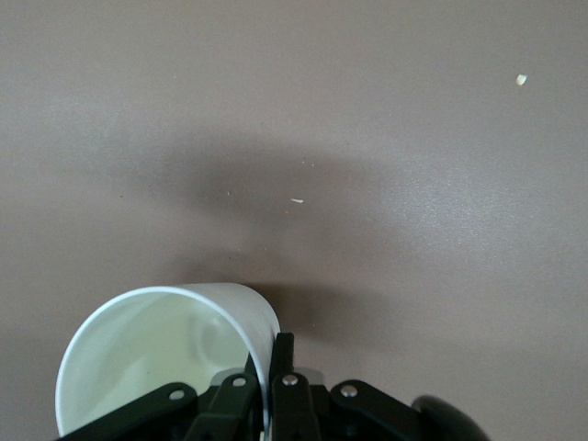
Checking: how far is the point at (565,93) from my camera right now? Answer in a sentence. From where the picture was taken, the point at (565,93) is about 6.8 inches away.
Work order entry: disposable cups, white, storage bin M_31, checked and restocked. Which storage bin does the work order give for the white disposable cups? Bin M_31
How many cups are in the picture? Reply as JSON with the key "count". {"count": 1}
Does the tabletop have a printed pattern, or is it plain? The tabletop is a plain greyish-brown with no printed pattern, just a few small pale specks on it.
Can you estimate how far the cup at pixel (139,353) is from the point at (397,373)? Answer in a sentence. The estimated distance from the cup at pixel (139,353) to the point at (397,373) is 5.2 inches.
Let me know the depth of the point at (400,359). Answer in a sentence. The camera sees the point at (400,359) at a depth of 7.5 inches.
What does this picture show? A black gripper holds a white cup by its rim over a plain greyish-brown surface with a few small pale specks on it.
